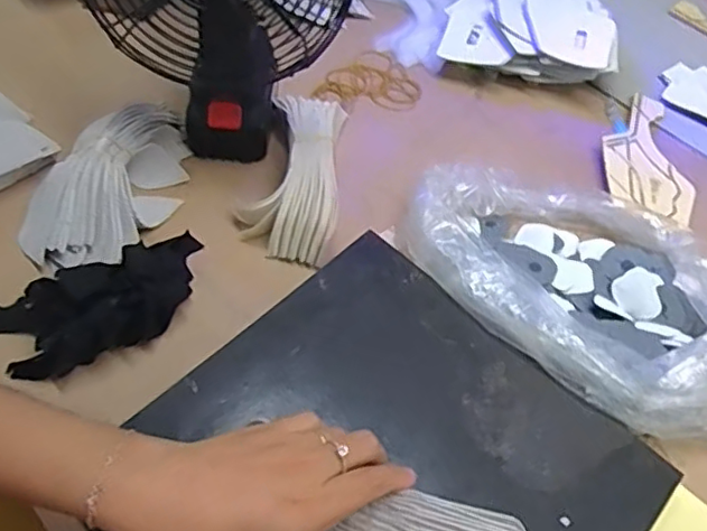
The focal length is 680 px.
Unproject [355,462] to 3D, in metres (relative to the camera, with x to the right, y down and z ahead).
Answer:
(0.001, 0.108, 0.372)

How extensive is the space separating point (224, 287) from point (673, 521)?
14.39 inches

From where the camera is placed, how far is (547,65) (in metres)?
0.725

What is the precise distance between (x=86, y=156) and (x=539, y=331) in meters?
0.396

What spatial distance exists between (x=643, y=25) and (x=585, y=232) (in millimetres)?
365

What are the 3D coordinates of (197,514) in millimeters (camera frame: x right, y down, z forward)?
(-76, 122, 330)

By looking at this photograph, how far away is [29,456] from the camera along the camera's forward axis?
0.337 metres

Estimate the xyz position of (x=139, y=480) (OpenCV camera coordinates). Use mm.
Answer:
(-105, 105, 331)

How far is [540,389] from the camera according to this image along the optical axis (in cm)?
50.8

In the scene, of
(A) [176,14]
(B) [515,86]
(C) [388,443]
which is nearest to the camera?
(C) [388,443]

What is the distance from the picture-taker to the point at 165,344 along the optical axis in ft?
1.689

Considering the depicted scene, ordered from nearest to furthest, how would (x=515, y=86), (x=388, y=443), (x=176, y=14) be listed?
(x=388, y=443) < (x=176, y=14) < (x=515, y=86)

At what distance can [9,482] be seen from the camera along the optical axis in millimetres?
330

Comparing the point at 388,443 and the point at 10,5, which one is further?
the point at 10,5

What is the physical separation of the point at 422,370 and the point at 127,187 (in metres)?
0.294

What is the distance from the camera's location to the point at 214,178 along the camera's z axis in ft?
2.091

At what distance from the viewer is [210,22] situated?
543mm

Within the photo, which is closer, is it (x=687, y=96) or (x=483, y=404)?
(x=483, y=404)

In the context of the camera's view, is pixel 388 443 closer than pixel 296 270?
Yes

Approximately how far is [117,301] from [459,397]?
0.848 ft

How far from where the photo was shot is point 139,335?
506mm

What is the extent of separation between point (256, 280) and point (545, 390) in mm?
241

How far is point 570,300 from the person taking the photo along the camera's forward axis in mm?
568
